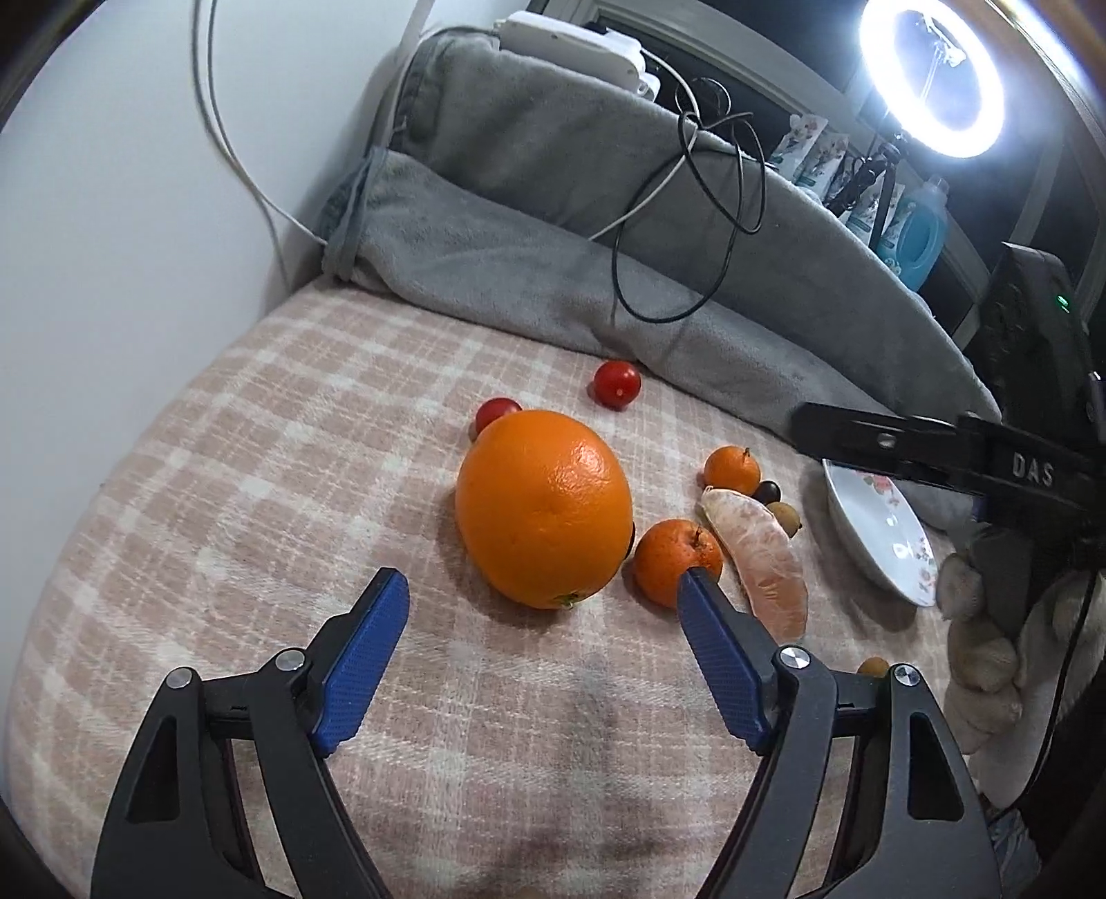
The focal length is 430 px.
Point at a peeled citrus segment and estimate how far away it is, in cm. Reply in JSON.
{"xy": [769, 569], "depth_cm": 20.5}
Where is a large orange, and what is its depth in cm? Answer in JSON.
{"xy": [543, 510], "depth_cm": 13.1}
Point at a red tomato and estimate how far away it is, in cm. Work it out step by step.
Pixel: (616, 385)
Opposite edges: (595, 377), (639, 392)
Size in the image = sqrt((639 - 595)^2 + (392 - 377)^2) = 46 px
Physical size: about 3.1 cm
Depth = focal length * physical size / size in the image = 430 * 3.1 / 46 = 29.0 cm
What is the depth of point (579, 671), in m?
0.15
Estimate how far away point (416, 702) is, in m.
0.12
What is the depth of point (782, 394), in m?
0.33
